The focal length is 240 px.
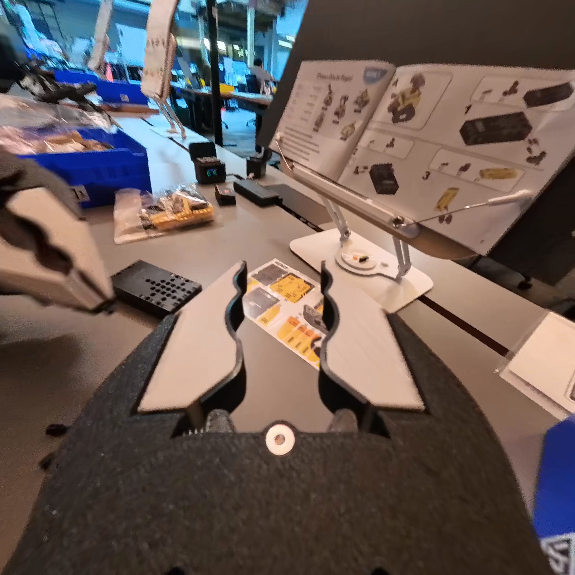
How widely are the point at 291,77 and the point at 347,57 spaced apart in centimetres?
12.1

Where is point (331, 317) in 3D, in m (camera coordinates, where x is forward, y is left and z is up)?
(0.105, -0.019, -0.013)

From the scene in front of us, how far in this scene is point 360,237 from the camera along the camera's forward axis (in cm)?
51.1

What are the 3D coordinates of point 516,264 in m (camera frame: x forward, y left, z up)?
(0.191, -0.182, 0.018)

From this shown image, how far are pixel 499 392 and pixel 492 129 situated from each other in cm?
26.5

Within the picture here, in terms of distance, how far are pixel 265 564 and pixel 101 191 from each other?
2.022 feet

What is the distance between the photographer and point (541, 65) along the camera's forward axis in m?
0.179

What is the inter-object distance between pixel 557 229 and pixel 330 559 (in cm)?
25.0

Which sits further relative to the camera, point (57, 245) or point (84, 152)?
point (84, 152)

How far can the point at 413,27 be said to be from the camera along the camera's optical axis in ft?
0.808

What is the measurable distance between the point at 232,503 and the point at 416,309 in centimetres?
37.6

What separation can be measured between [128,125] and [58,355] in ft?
4.797

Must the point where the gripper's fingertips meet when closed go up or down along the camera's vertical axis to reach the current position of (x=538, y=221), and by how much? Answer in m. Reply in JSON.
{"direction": "up", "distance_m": 0.035}

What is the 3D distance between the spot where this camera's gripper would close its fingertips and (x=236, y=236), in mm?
340

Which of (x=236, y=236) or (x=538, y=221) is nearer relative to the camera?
(x=538, y=221)

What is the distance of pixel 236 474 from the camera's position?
47 millimetres

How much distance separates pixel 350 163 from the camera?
11.69 inches

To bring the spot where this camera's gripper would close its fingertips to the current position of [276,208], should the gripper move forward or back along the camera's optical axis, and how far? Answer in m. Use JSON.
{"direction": "forward", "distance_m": 0.437}

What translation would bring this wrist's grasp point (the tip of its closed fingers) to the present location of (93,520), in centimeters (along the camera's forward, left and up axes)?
(-11.1, 3.3, -5.4)

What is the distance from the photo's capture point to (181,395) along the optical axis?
65 millimetres

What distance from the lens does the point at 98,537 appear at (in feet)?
0.130

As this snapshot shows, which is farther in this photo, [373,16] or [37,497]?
[373,16]

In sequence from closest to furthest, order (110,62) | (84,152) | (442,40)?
1. (442,40)
2. (84,152)
3. (110,62)

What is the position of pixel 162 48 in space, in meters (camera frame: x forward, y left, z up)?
(0.995, 0.515, 0.984)

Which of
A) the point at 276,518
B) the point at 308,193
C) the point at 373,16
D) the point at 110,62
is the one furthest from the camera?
the point at 110,62

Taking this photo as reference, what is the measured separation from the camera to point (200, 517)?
0.137 feet

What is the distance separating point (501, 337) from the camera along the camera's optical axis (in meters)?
0.333
